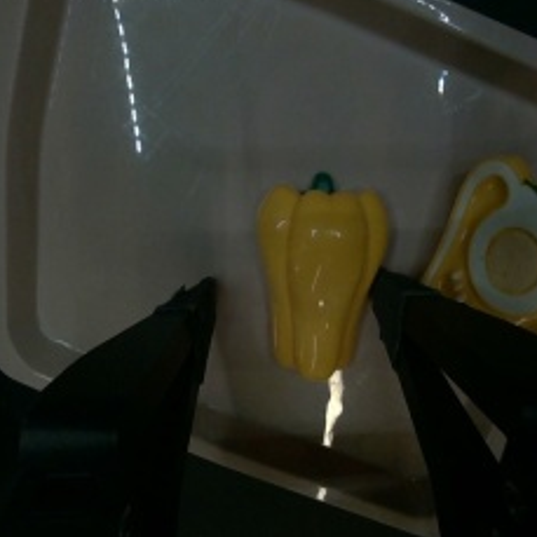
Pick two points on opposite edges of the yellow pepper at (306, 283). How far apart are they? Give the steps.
Actual size: about 4.1 cm
Edge pixels: (268, 283), (371, 283)
Apparent size = 371 - 268 = 103 px
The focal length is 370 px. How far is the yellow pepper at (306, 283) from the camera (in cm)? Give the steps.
Depth = focal length * actual size / apparent size = 370 * 4.1 / 103 = 14.7 cm
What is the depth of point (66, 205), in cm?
16.4
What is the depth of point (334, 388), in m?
0.17
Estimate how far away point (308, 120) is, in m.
0.15
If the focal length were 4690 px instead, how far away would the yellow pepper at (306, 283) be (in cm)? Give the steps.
Depth = focal length * actual size / apparent size = 4690 * 4.1 / 103 = 186.7 cm
